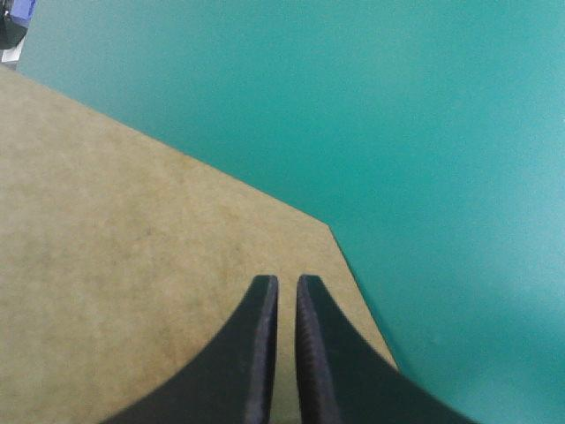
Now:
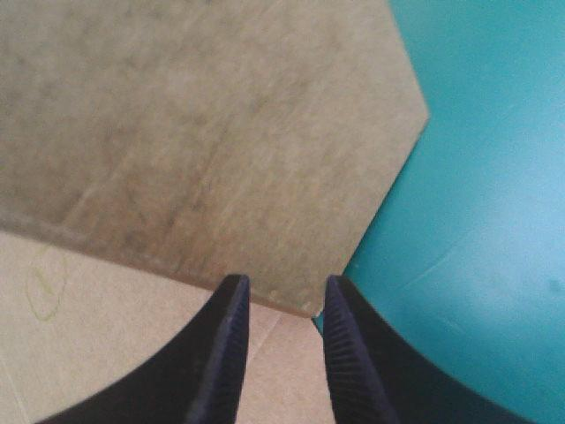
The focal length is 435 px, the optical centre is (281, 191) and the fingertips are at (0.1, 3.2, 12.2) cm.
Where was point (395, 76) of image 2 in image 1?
[283, 214]
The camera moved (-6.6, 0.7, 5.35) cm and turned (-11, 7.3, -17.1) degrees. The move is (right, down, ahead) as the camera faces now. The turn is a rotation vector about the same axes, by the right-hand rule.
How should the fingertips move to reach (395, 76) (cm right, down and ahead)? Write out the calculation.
In image 1: (283, 214)
Lens distortion: small
Without the rotation = (283, 214) rotated by (11, -7.3, 17.1) degrees = (233, 122)
Disparity in x = 233 − 395 = -162 px
Pixels from centre = 233 − 281 = -48 px
Depth = (focal length × move right − pixels from centre × move ahead) ÷ disparity = (435 × (-6.6) − (-48) × 5.35) ÷ (-162) = (-2871 − (-256.8)) ÷ (-162) = -2614.2 ÷ (-162) = 16.1 cm
Right of the camera = (x − centre x) × depth ÷ focal length = (395 − 281) × 16.1 ÷ 435 = 4.2 cm
Down from the camera = (y − centre y) × depth ÷ focal length = (76 − 191) × 16.1 ÷ 435 = -4.3 cm
Offset = (right, down, depth) − fingertips = (4.2, -4.3, 16.1) − (0.1, 3.2, 12.2) = (4.1, -7.5, 3.9) cm
Between the fingers? no
